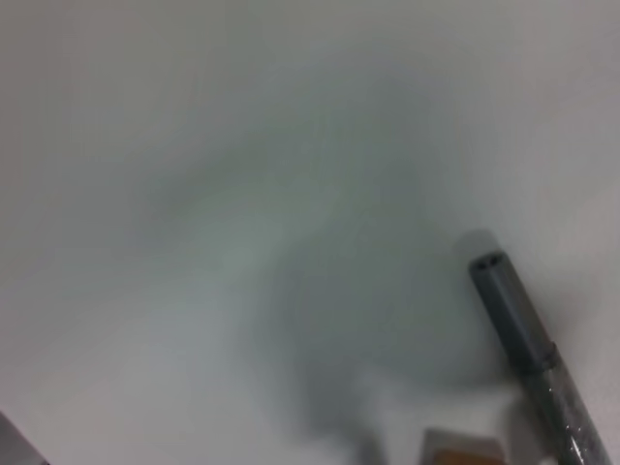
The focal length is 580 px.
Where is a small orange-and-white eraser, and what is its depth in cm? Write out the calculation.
Position in the image: (462, 449)
Endpoints: (421, 446), (501, 446)
Apparent size = 501 - 421 = 80 px
Physical size ≈ 2.4 cm
Depth = focal length * physical size / apparent size = 580 * 2.4 / 80 = 17.4 cm
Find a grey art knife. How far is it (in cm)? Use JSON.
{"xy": [523, 334], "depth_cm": 15.8}
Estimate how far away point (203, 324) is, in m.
0.183
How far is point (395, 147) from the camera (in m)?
0.164
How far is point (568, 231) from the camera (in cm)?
16.4
